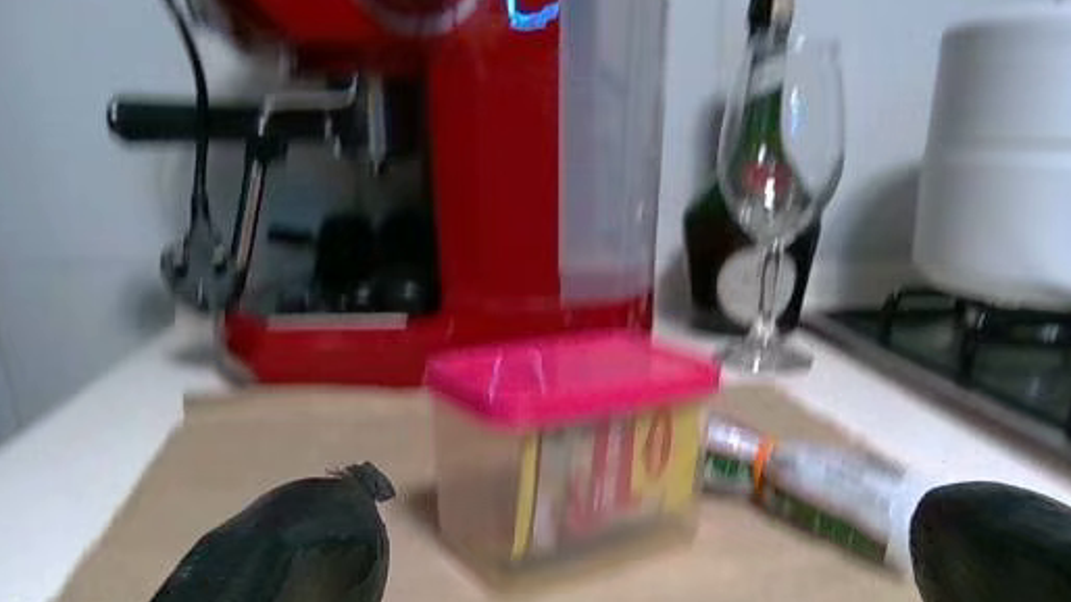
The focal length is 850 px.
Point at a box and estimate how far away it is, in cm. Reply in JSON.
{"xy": [567, 436], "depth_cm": 25.3}
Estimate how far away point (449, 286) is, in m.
0.469
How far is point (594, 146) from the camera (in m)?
0.460
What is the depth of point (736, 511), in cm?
32.0
